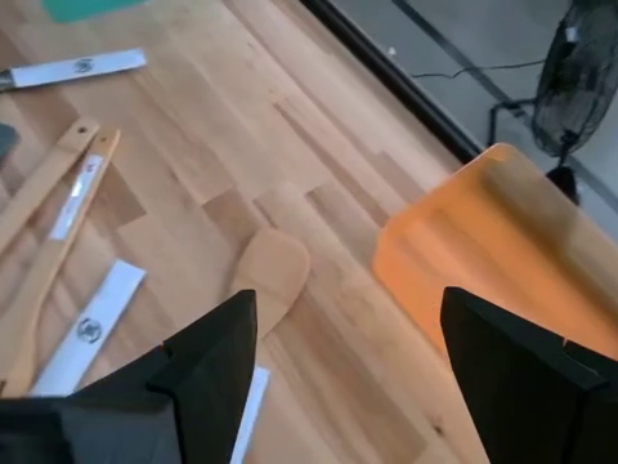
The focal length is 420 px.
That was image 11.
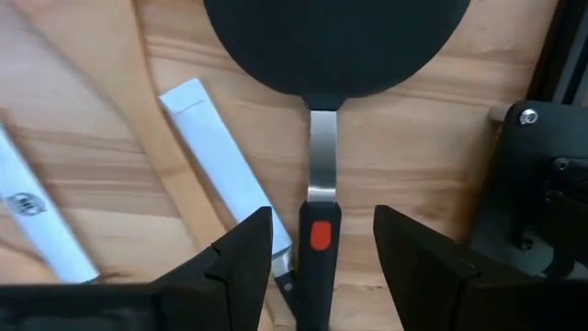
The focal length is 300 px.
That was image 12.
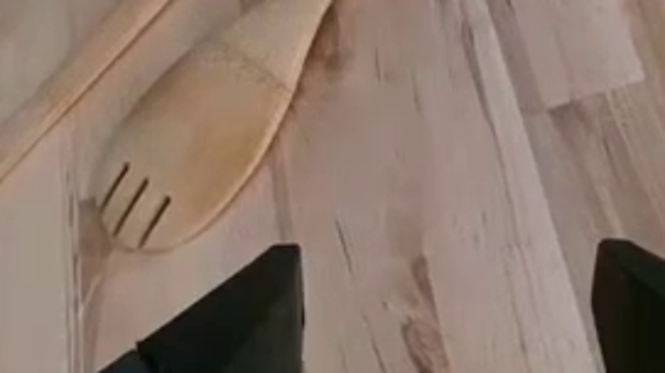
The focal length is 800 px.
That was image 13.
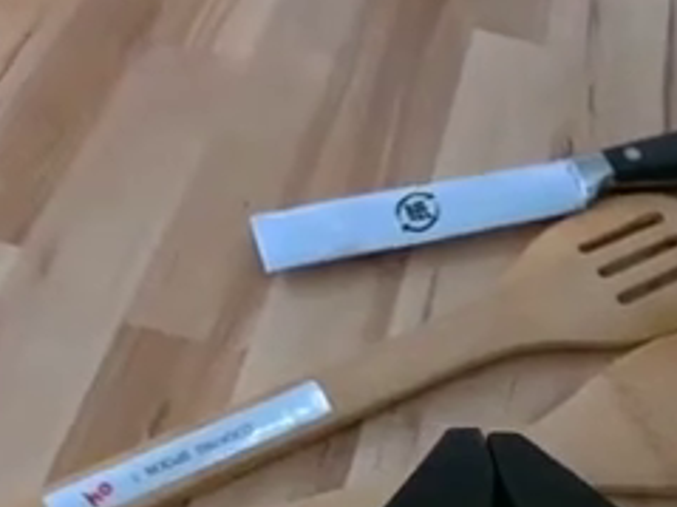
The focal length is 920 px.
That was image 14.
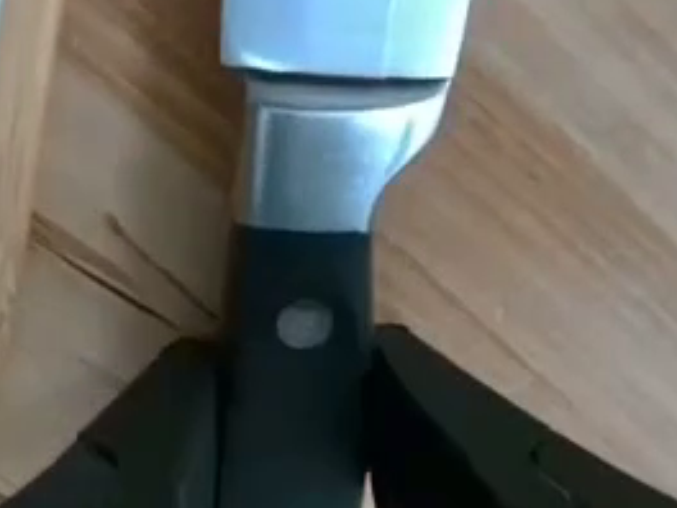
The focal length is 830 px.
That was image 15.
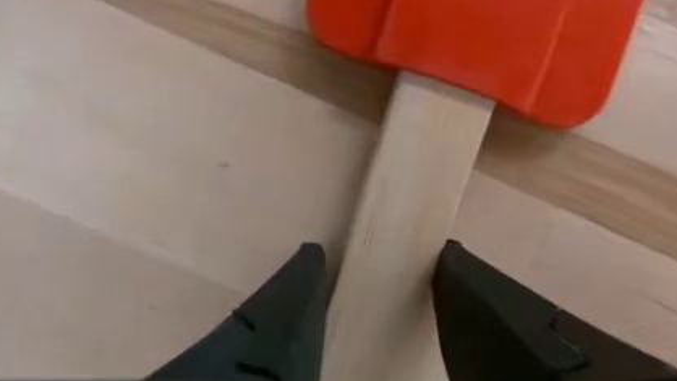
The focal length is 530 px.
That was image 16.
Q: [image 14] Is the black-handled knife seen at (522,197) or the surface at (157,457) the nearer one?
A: surface at (157,457)
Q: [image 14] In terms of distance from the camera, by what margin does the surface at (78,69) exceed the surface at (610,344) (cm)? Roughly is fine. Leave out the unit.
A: 7
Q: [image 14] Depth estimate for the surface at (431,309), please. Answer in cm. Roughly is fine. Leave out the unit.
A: 33
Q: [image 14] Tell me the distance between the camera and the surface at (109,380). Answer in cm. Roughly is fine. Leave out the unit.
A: 30
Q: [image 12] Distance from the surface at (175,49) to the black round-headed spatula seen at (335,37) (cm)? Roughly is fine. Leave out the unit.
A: 10
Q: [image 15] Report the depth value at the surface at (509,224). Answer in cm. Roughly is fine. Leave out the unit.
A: 10
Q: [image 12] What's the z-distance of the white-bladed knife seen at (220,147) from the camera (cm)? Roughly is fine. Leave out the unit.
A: 19
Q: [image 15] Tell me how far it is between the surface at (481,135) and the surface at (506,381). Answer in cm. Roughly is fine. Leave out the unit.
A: 3
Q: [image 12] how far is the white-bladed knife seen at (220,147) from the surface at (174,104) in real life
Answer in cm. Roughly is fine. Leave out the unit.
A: 4
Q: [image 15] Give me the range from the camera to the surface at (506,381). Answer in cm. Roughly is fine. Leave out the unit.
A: 11
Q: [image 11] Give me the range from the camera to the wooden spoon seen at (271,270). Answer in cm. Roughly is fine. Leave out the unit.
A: 38
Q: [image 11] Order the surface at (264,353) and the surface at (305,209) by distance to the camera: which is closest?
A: surface at (264,353)
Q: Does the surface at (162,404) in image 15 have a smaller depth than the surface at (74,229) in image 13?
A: yep
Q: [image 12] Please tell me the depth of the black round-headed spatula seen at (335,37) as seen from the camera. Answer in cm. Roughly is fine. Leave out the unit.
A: 17
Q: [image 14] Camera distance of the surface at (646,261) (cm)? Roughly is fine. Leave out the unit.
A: 33
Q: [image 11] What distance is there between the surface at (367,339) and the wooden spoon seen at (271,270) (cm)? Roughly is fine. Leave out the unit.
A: 11
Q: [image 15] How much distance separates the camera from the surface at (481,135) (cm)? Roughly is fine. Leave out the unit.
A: 10
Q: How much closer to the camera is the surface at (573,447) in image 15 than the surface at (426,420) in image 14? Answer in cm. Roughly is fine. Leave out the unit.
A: 22
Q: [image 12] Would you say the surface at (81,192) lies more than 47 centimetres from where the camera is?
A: nope
